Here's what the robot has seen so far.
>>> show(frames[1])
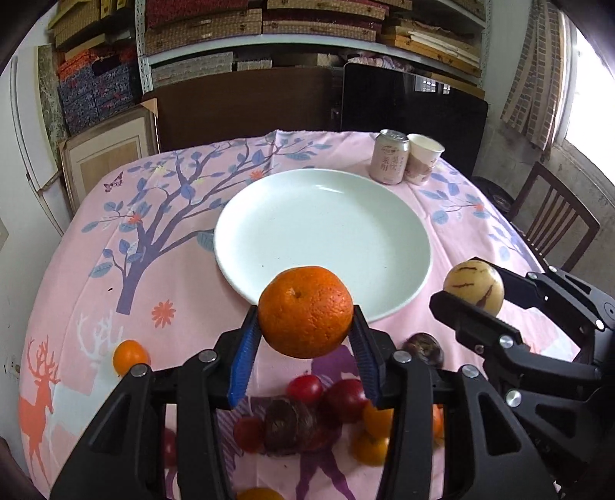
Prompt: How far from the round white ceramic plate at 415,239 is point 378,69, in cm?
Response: 96.5 cm

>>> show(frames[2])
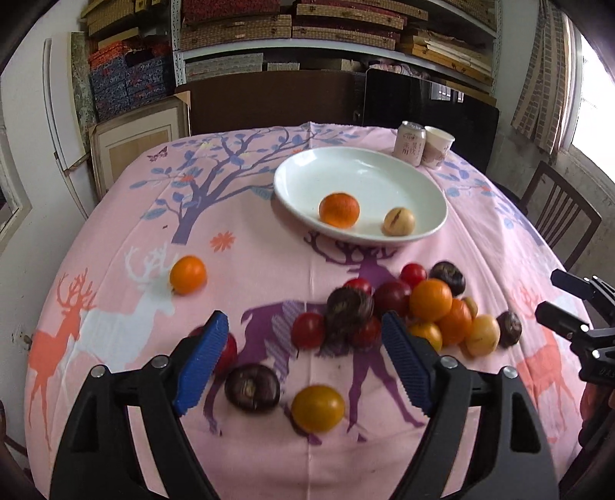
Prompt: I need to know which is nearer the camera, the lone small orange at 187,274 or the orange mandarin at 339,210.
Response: The lone small orange

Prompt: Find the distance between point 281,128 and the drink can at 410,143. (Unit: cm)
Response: 32.8 cm

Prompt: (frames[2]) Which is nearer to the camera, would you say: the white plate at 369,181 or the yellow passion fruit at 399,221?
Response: The yellow passion fruit

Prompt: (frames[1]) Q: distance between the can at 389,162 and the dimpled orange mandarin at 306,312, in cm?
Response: 35.9 cm

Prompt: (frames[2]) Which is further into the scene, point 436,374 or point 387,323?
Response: Point 387,323

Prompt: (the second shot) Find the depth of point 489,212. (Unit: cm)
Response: 33.8 cm

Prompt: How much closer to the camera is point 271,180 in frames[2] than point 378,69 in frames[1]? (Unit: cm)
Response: 39.7 cm

